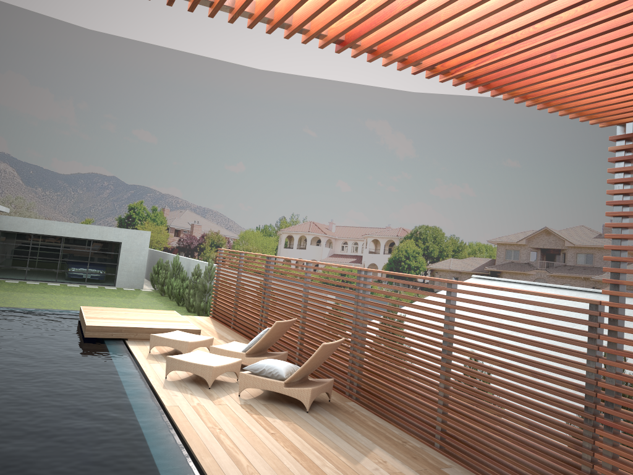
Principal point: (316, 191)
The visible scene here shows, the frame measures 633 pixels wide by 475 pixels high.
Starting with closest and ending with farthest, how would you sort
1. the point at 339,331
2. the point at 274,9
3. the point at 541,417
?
the point at 274,9 < the point at 541,417 < the point at 339,331

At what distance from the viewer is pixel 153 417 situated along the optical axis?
18.9 ft

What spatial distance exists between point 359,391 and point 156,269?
794 inches

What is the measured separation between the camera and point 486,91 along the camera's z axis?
3704 mm

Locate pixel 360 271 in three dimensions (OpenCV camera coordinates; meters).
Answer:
(0.61, 1.10, 7.54)

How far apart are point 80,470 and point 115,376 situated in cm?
304

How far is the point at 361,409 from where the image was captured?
685 cm

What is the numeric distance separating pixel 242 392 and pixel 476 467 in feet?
10.2

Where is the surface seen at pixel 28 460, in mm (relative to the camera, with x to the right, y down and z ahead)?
(-2300, 2148, 4367)

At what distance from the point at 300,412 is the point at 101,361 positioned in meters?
3.30

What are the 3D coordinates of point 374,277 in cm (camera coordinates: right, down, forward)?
(76, 112, 711)

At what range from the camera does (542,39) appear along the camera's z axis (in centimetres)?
285

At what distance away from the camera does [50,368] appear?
23.8 ft

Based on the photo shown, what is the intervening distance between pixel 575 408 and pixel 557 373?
0.28 m

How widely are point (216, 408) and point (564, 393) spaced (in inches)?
147

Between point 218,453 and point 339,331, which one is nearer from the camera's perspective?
point 218,453

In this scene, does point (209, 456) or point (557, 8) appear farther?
point (209, 456)

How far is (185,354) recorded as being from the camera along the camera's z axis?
7.66m

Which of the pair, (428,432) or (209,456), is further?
(428,432)

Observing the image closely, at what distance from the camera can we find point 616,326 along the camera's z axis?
4032mm

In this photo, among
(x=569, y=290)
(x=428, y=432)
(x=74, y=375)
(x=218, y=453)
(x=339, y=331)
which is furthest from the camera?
(x=569, y=290)

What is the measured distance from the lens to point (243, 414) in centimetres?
612

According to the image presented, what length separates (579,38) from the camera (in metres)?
2.78
